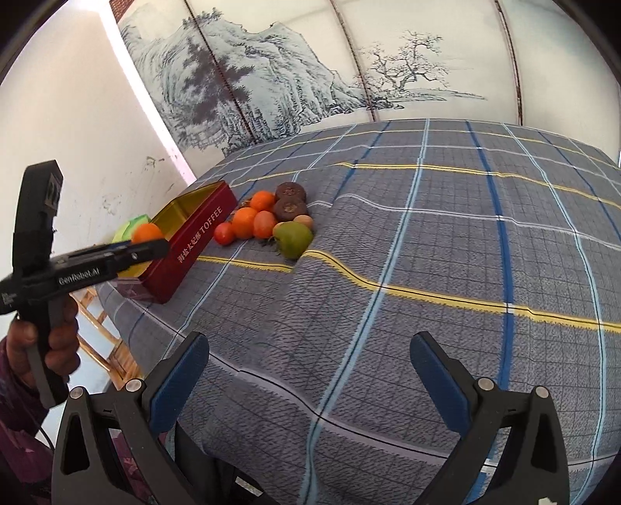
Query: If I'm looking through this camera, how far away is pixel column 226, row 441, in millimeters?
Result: Approximately 99 mm.
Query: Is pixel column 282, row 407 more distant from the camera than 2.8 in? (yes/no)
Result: Yes.
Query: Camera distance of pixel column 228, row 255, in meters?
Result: 0.296 m or so.
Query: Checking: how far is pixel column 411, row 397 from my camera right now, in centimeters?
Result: Approximately 11.6 cm.
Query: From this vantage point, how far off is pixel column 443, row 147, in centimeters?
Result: Somewhere near 33.2 cm.
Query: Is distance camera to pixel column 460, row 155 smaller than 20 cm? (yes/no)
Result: No.
